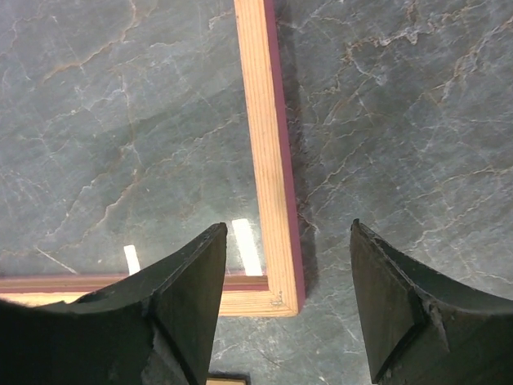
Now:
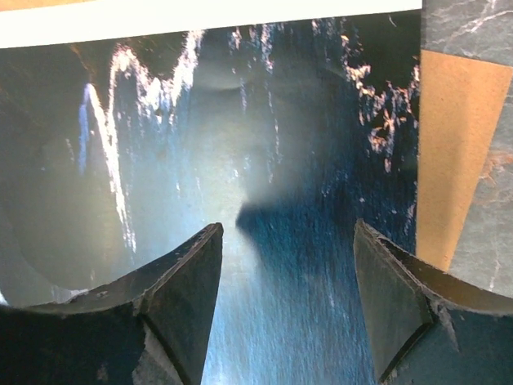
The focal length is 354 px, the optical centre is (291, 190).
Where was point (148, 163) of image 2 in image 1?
out of view
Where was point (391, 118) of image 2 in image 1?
out of view
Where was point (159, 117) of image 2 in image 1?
out of view
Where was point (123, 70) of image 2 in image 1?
out of view
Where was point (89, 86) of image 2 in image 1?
out of view
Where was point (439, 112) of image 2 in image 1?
out of view
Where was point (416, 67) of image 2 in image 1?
out of view
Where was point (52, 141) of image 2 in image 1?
out of view
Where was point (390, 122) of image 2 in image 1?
out of view
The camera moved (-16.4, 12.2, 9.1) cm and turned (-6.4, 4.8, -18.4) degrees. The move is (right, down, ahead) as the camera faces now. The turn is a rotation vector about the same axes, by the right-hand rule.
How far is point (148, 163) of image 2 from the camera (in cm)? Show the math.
Same point in image 1: out of view, so can't triangulate
Depth ≈ 16.9 cm
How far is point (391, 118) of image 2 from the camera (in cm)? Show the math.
Same point in image 1: out of view, so can't triangulate
Depth ≈ 14.3 cm
